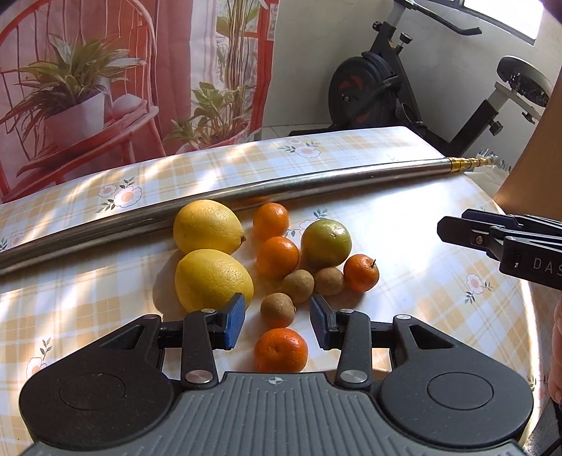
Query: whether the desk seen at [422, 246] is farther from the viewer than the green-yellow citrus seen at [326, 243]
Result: Yes.
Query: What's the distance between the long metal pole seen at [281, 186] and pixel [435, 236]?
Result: 213 mm.
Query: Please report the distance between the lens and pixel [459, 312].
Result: 230 mm.
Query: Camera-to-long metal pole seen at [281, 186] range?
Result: 288 mm.
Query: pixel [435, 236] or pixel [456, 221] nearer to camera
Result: Pixel [456, 221].
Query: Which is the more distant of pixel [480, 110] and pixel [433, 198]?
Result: Pixel [480, 110].
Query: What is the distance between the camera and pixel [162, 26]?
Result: 409 mm.
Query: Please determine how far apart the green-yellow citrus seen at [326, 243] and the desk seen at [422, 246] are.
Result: 147 mm.
